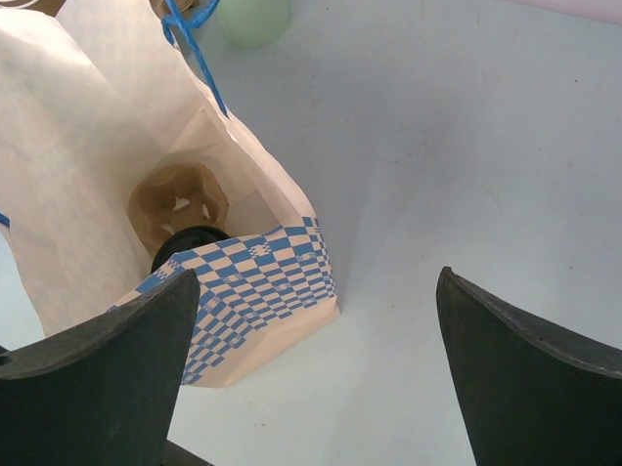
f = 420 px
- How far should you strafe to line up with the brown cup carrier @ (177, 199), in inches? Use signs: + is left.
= 7.0
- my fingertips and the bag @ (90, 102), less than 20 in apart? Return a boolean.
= True
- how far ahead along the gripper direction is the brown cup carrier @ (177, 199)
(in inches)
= 11.1
